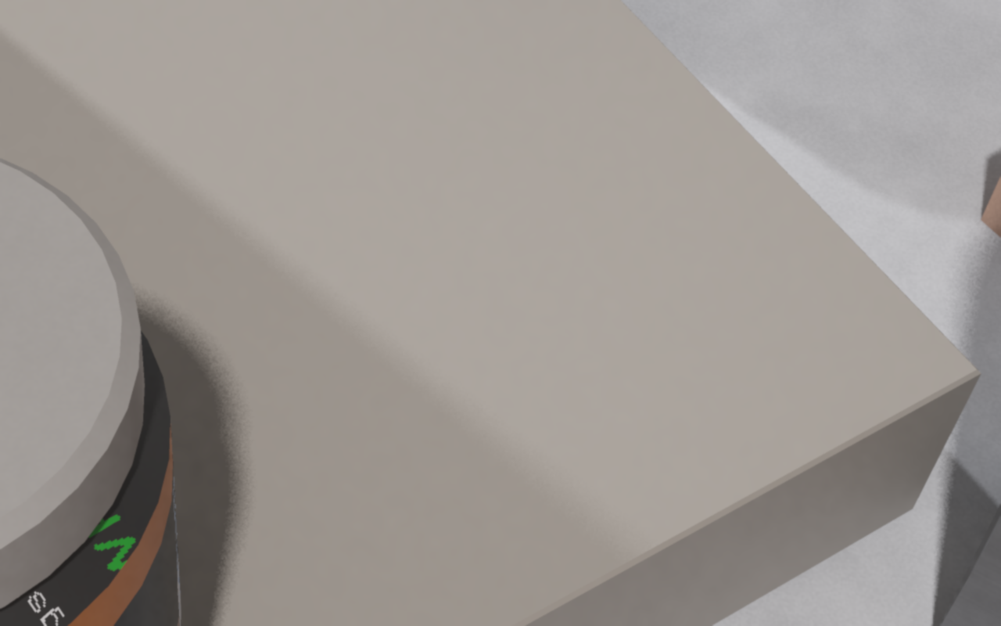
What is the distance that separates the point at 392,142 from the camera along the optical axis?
378mm

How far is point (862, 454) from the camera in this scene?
0.351 metres

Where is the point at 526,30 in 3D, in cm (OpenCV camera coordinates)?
(0.6, -6.0, 40.2)

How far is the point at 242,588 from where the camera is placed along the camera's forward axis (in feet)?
1.024

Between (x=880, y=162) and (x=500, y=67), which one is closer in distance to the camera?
(x=500, y=67)

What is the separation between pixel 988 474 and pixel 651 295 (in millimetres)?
94

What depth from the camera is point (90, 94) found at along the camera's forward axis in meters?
0.378

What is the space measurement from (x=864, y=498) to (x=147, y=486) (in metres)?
0.187

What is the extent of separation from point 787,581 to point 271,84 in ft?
0.473

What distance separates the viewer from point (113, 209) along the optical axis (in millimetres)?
360

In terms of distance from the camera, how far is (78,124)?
372 mm

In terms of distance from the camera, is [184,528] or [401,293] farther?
[401,293]

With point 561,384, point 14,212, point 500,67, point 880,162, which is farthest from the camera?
point 880,162

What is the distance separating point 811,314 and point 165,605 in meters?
0.161

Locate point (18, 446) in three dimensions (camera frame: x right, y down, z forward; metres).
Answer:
(-0.052, 0.014, 0.203)

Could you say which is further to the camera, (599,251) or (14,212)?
(599,251)

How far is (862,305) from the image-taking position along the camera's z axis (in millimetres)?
364

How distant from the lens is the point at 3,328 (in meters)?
0.212

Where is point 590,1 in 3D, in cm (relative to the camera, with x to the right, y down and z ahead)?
(2.0, -6.7, 41.0)

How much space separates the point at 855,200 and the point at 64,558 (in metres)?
0.279

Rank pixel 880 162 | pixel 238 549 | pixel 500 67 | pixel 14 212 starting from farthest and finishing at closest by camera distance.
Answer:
pixel 880 162 > pixel 500 67 > pixel 238 549 > pixel 14 212

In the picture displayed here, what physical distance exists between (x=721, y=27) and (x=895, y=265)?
0.084 m

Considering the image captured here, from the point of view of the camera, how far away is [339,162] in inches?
14.69
